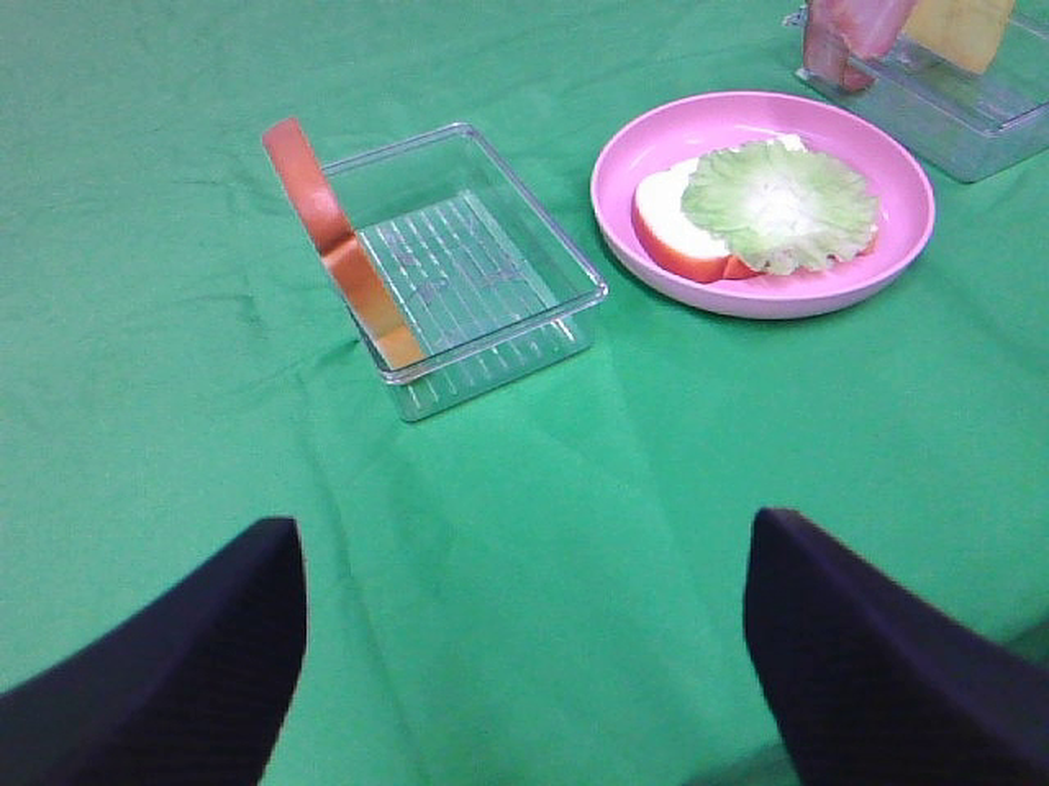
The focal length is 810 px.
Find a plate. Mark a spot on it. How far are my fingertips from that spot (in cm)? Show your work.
Where the fingertips would meet: pixel (520, 570), depth ~ 12.1 cm
Plate: pixel (700, 123), depth ~ 58.3 cm
Ahead = object depth - fingertip depth = 58.3 - 12.1 = 46.2 cm
Right of the fingertips ~ 12.9 cm
Down from the fingertips ~ -20.0 cm
Distance = sqrt(ahead**2 + right**2 + down**2) = sqrt(46.2**2 + 12.9**2 + (-20.0)**2) = 52.0 cm
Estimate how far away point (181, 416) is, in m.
0.46
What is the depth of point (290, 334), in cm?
49.5
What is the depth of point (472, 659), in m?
0.36
